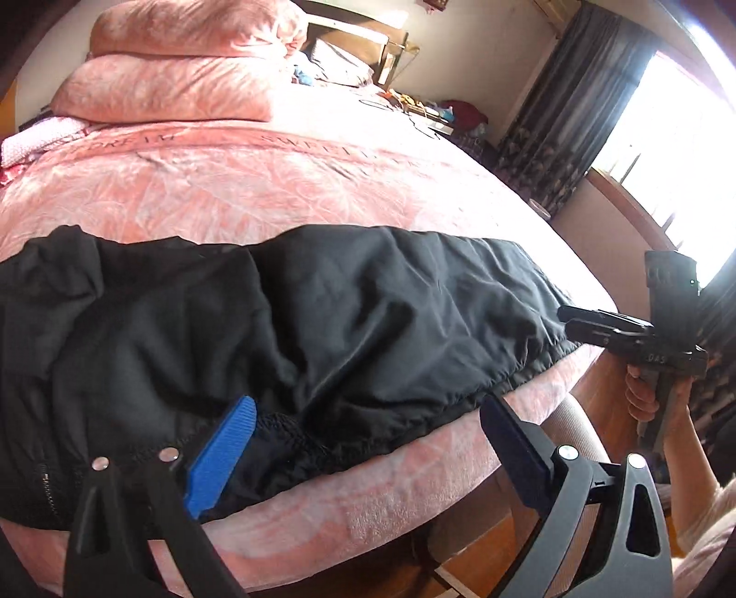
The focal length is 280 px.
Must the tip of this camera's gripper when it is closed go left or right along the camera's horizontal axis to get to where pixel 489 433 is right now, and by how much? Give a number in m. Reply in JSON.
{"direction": "right", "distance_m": 0.049}

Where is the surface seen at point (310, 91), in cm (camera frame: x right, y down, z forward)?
(-24.8, -97.7, 94.1)

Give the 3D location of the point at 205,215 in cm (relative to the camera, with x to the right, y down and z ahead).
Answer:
(-17.6, -10.7, 25.9)

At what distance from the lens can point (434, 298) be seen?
242mm

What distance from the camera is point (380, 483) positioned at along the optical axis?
0.160 metres

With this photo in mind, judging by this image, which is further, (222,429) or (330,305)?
(330,305)

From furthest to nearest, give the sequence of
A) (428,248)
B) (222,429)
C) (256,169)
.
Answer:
(256,169)
(428,248)
(222,429)

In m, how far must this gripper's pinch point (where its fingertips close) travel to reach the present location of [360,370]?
0.054

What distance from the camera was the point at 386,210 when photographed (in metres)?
0.397

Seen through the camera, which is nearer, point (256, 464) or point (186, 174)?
point (256, 464)

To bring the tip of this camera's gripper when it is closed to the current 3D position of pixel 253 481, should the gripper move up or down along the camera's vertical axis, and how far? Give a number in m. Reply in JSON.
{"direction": "down", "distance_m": 0.062}

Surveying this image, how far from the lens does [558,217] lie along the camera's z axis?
201.9cm

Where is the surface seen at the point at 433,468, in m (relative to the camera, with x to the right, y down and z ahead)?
(0.048, 0.112, 0.177)

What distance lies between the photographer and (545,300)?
33.9cm

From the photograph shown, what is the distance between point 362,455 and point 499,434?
103 mm

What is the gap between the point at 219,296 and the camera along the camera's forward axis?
0.167m

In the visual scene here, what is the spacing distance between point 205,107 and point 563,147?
269.5 centimetres

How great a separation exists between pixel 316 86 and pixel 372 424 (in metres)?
1.573

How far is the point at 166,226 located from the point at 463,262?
13.22 inches

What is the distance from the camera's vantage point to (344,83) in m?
1.175

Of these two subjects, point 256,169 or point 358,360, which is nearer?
point 358,360

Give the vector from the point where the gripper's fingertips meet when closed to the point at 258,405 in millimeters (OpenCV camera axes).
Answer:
(-62, 19, 18)

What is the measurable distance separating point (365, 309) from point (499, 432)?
13.0 cm

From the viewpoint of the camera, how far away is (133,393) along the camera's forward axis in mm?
112

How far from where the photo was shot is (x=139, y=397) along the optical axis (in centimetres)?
11.3

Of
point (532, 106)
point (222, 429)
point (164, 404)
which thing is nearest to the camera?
point (222, 429)

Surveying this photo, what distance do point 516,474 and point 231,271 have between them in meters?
0.198
